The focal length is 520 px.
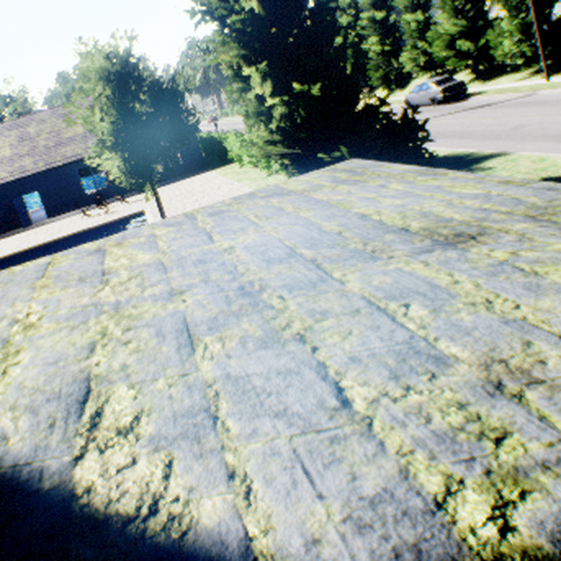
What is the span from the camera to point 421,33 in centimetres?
4155

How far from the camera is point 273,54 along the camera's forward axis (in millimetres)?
12859

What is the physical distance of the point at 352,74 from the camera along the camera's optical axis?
494 inches

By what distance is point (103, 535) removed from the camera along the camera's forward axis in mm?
1111

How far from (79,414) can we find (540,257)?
2.19 m

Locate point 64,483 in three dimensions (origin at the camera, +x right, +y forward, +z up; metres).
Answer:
(-0.51, 1.26, -0.46)

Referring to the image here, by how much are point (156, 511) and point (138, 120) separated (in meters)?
17.2

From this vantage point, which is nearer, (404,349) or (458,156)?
(404,349)

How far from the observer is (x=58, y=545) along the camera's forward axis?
109 cm

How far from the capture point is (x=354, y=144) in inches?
495

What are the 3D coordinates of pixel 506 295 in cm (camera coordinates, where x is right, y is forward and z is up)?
(86, 226, -3)

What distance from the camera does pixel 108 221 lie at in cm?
2704

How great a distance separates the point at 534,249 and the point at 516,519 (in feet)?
6.42

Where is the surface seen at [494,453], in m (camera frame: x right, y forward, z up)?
(0.46, 1.34, -0.36)

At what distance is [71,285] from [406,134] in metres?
11.7

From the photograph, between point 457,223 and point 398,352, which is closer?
point 398,352

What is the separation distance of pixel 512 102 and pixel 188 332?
29.3m

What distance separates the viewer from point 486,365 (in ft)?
5.65

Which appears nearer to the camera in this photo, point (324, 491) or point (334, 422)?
point (324, 491)

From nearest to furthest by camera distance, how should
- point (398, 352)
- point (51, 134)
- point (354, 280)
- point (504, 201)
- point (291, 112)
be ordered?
point (398, 352), point (354, 280), point (504, 201), point (291, 112), point (51, 134)

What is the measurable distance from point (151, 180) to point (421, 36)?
32395 millimetres

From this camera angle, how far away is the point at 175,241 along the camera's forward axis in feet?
11.8

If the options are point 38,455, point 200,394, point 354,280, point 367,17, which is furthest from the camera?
point 367,17
